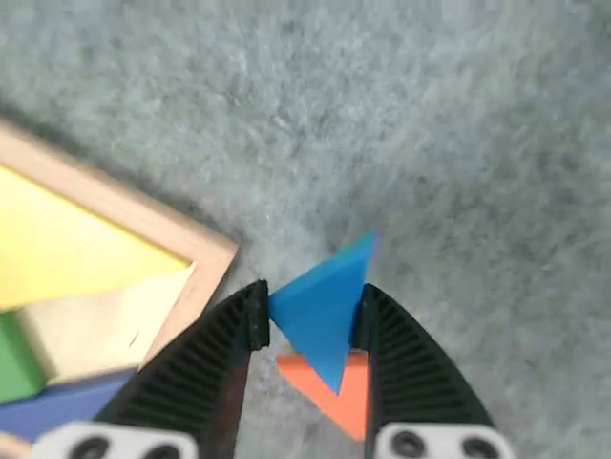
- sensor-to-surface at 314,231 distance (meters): 0.152
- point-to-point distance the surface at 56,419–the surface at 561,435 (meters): 0.205
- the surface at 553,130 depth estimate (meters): 0.145
